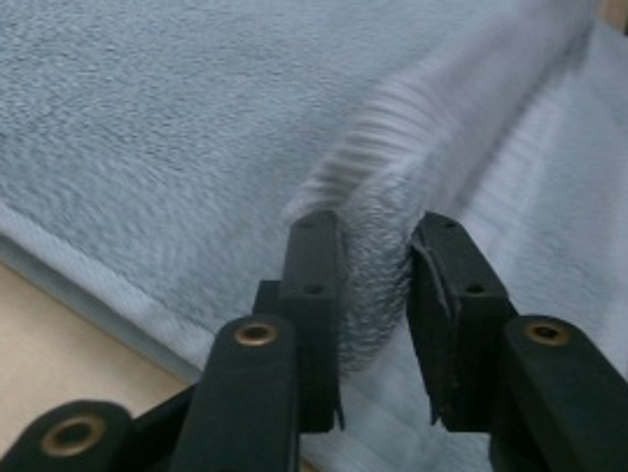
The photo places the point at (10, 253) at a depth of 13.3cm.
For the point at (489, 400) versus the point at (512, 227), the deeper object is the point at (512, 227).
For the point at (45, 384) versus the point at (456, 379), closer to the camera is the point at (456, 379).
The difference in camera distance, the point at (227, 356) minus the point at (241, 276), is -7.4cm.
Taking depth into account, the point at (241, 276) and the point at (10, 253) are 6.0cm apart.
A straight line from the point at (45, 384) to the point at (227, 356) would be 7.3cm long.
